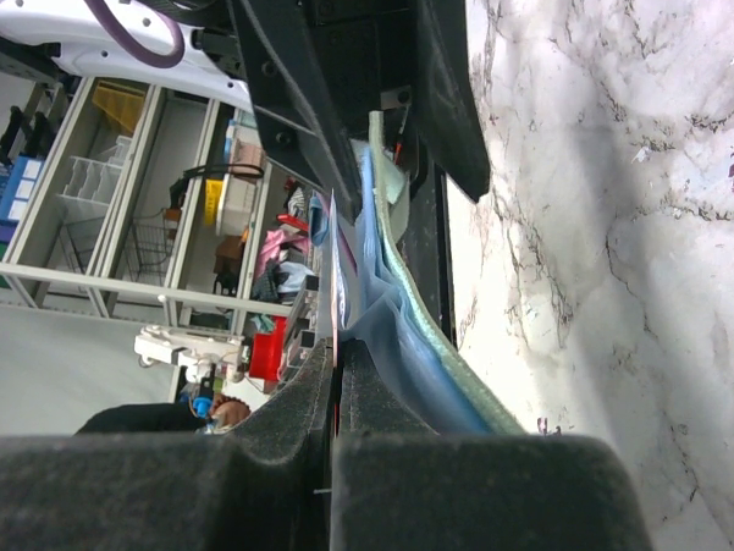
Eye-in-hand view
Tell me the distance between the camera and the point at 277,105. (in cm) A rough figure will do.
20 cm.
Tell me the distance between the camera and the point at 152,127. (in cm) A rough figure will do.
252 cm.
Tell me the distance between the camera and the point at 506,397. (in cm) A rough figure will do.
27 cm.
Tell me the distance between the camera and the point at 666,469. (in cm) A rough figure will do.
17 cm.
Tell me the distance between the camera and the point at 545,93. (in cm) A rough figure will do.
28 cm.
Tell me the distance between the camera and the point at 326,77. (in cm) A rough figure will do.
21 cm.
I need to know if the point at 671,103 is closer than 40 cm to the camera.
Yes.
